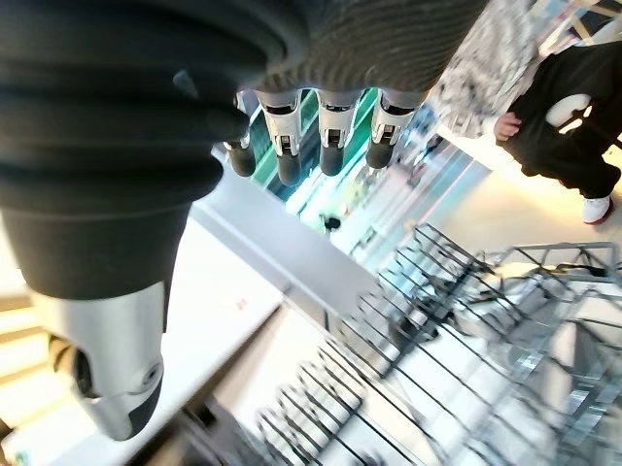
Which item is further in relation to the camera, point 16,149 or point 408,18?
point 408,18

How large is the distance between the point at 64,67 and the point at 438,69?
3.41 inches

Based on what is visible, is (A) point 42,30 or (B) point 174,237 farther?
(B) point 174,237

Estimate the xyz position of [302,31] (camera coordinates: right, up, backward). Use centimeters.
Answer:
(0.1, 4.6, -6.5)

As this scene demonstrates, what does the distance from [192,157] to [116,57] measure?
0.02 metres

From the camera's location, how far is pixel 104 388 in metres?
0.09

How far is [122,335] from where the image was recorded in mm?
86

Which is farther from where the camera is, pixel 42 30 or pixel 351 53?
pixel 351 53

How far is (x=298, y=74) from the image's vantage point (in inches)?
3.26

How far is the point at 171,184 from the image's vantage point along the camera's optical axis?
6.6 cm

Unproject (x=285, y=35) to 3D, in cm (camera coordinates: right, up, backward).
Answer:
(-0.2, 4.3, -6.3)

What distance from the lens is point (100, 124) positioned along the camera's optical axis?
0.05 meters

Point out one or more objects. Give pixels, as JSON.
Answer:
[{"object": "person", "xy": [554, 108]}]

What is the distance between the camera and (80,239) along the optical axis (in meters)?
0.07

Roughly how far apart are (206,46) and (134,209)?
0.112 feet

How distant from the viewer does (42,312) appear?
0.253 ft

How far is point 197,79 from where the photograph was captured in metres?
0.06

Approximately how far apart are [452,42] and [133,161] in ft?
0.26
